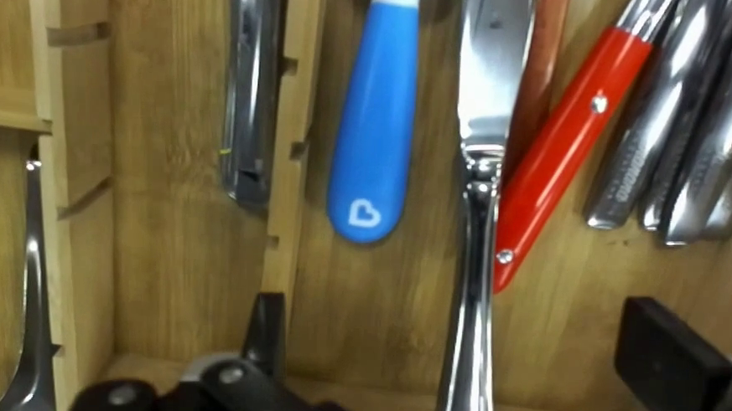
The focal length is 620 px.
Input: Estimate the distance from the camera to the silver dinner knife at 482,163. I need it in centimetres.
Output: 17.6
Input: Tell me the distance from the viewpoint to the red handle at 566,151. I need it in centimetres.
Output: 18.0
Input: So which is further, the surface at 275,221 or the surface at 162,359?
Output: surface at 162,359
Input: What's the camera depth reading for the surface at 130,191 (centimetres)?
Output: 20.1
